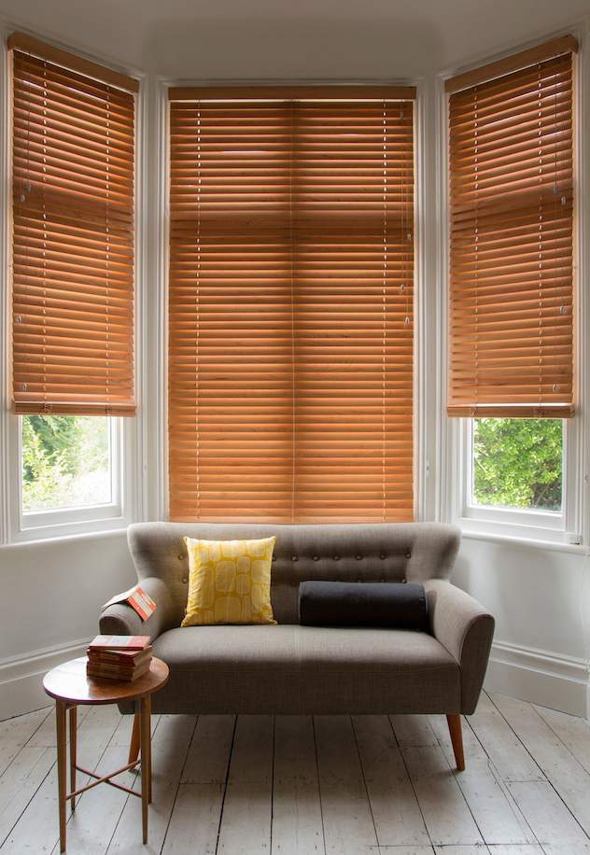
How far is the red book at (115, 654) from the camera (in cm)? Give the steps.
Edge pixels: (87, 657), (151, 656)
True size ~ 20.8 cm
Size in the image = sqrt((151 - 87)**2 + (657 - 656)**2) = 64 px
Focal length ~ 650 px
Distance from the camera = focal length * true size / size in the image = 650 * 20.8 / 64 = 211.2 cm
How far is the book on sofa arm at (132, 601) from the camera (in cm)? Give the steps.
Edge pixels: (109, 599), (155, 611)
True size ~ 18.3 cm
Size in the image = sqrt((155 - 109)**2 + (611 - 599)**2) = 48 px
Distance from the camera = focal length * true size / size in the image = 650 * 18.3 / 48 = 247.8 cm
